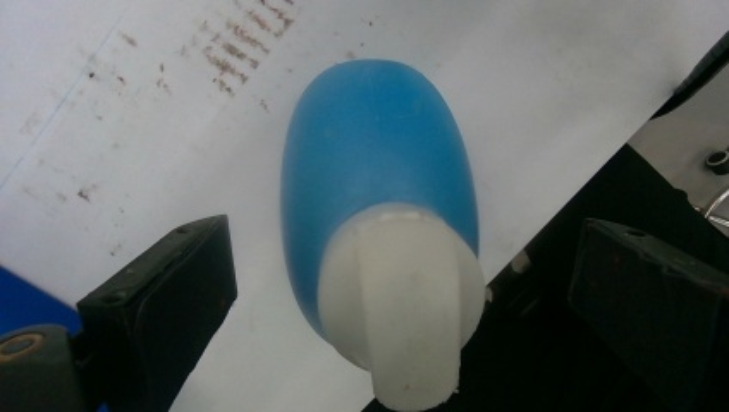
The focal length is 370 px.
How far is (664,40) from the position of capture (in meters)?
0.257

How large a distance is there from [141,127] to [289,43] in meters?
0.107

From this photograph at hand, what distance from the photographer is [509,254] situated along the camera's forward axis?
0.285 m

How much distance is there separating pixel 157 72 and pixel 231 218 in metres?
0.101

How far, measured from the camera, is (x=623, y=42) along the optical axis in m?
0.255

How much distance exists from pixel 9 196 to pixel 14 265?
4.7 cm

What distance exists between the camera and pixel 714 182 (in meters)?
1.061

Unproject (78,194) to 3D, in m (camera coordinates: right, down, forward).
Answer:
(-0.184, -0.008, 0.238)

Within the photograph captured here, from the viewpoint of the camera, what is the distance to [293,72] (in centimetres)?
23.6

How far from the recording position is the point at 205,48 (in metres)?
0.226

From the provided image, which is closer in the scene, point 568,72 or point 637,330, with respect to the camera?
point 637,330

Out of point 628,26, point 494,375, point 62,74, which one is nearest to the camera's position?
point 62,74

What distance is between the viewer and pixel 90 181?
23.7 centimetres

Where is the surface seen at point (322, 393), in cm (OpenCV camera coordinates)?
(-3.4, 14.9, 29.5)

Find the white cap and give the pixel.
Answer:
(399,301)

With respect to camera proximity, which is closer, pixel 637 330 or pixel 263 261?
pixel 637 330

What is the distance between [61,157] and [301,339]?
0.656 ft

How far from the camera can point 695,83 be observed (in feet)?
0.868
